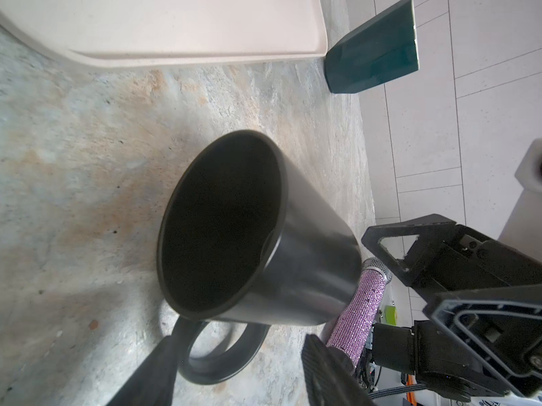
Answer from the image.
> If I'm looking through this camera, how far away is the surface at column 487, row 87? Use cm.
52.3 cm.
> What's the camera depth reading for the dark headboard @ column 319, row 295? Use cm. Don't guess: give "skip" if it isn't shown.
skip
> Find a handle. Give the pixel, then the depth in cm. Don't guess: give "skip" if it isn't shown.
column 226, row 358, 13.6 cm
